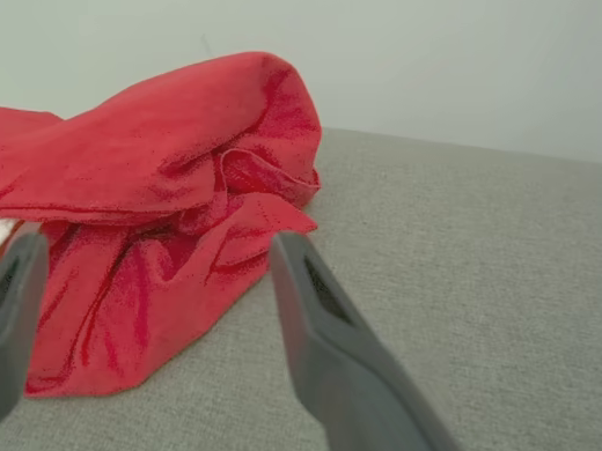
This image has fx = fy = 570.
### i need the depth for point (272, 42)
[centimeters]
63 centimeters

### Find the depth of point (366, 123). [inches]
26 inches

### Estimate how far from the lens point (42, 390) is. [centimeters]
23 centimeters

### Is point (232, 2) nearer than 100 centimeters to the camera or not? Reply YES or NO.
YES

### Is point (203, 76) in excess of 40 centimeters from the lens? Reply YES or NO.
NO

